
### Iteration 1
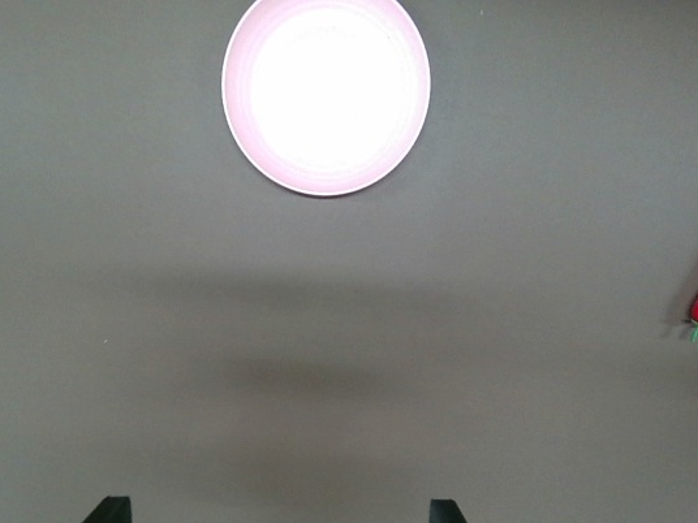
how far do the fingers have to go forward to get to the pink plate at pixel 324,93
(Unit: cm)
35.2 cm
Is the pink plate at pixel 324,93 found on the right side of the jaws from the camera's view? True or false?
True

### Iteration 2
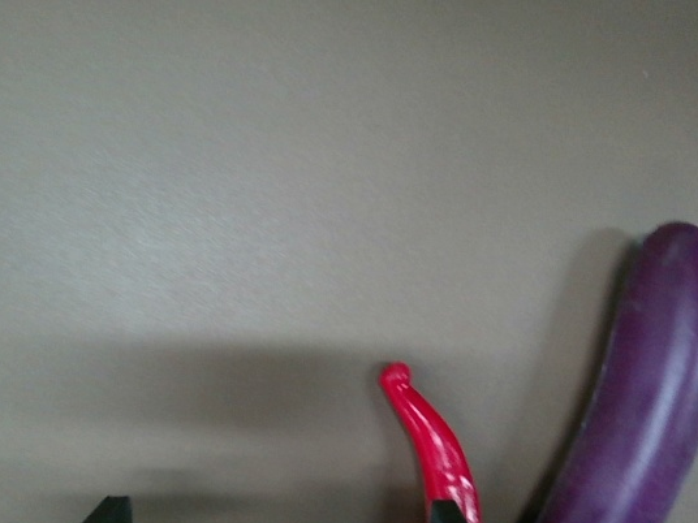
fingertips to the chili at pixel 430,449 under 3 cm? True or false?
False
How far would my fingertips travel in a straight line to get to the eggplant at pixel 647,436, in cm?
13.7 cm

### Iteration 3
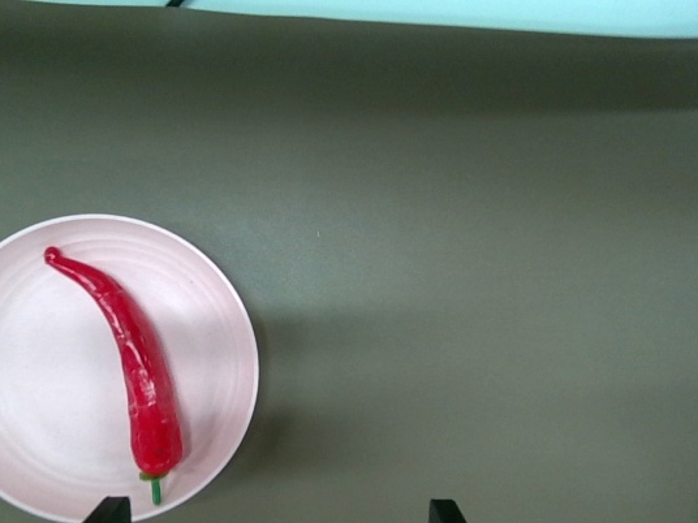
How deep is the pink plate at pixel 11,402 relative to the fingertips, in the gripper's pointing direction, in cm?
16.1 cm
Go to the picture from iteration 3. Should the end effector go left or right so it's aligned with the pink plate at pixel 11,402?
Left
